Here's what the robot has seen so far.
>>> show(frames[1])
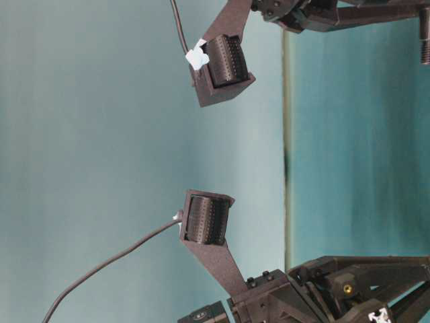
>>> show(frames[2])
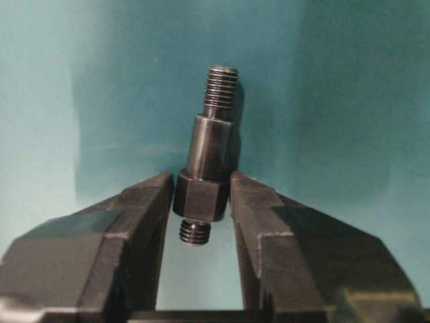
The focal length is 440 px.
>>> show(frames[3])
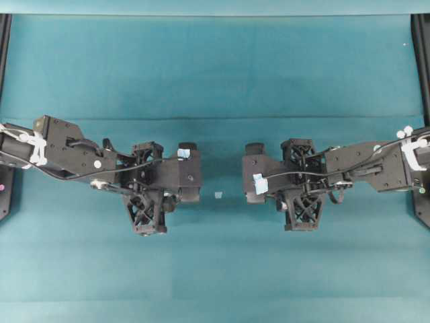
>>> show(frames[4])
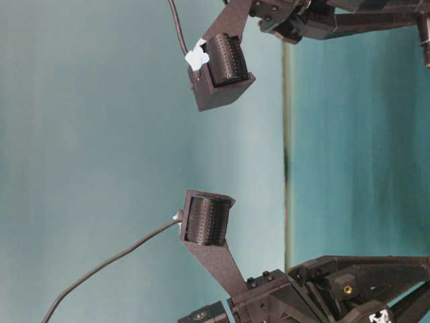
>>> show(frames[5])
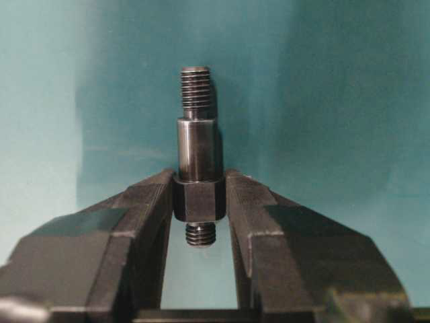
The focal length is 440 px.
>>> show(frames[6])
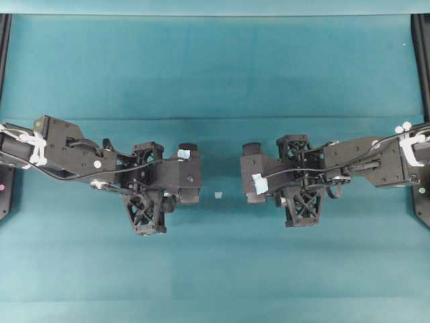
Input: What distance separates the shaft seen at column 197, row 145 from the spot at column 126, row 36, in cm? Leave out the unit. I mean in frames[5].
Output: 4
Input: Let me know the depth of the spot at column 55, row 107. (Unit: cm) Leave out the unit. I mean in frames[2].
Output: 15
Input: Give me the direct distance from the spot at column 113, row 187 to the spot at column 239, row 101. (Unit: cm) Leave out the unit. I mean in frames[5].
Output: 5
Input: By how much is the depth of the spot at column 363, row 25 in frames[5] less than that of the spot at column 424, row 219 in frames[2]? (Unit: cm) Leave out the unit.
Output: 3
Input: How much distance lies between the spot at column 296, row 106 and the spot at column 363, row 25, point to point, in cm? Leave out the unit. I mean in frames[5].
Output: 3
